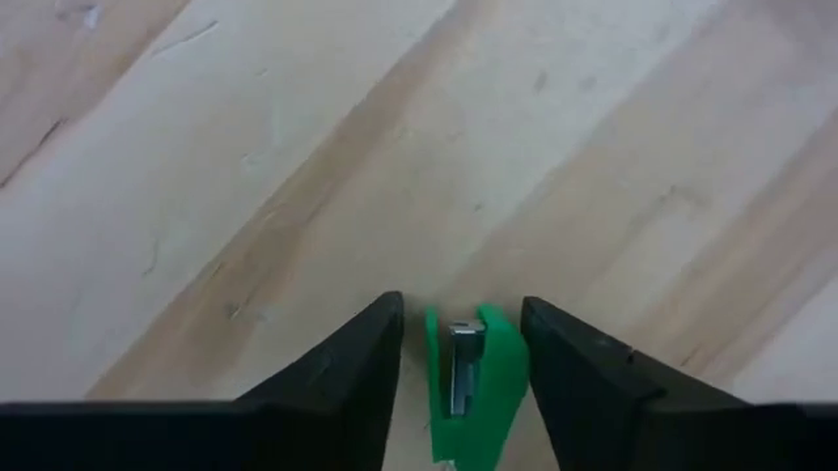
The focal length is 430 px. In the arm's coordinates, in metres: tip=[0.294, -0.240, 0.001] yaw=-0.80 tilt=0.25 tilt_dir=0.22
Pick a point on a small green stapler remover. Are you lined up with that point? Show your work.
Small green stapler remover: at (468, 385)
Spot straight below the gripper: (461, 313)
Gap right in the picture ~ -0.002 m
Gap up in the picture ~ -0.011 m
Picture right, in the arm's axes = (cos(yaw), sin(yaw)) = (cos(-0.80), sin(-0.80)) = (0.697, -0.717)
Picture up, in the arm's axes = (-sin(yaw), cos(yaw)) = (0.717, 0.697)
Move = gap right * picture right + gap up * picture up = -0.002 * (0.697, -0.717) + (-0.011) * (0.717, 0.697) = (-0.009, -0.006) m
New position = tip + move = (0.294, -0.240) + (-0.009, -0.006) = (0.285, -0.246) m
Length of the move = sqrt((-0.009)**2 + (-0.006)**2) = 0.011 m
Lined up (within 0.02 m)? 0.011 < 0.02, so yes
